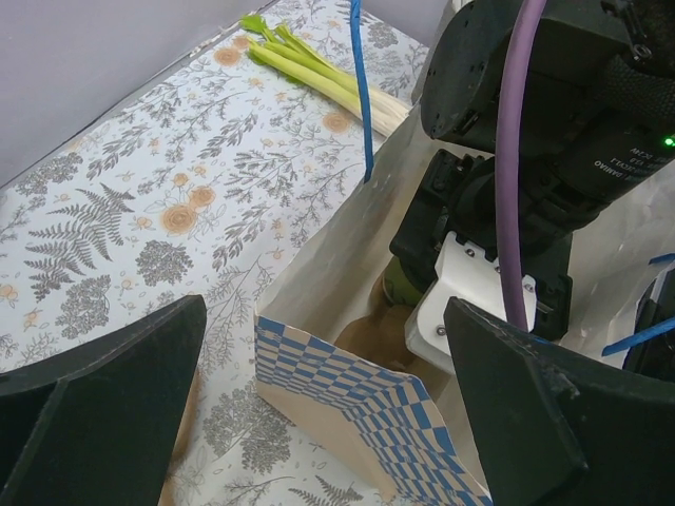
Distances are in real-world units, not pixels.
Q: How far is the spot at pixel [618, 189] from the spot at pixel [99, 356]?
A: My estimate is 22.2 cm.
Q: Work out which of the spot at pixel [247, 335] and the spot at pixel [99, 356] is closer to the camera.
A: The spot at pixel [99, 356].
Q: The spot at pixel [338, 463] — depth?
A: About 40.5 cm.
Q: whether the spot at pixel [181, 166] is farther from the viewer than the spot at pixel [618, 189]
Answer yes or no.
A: yes
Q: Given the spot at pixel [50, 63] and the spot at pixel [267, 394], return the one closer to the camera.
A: The spot at pixel [267, 394], by the look of it.
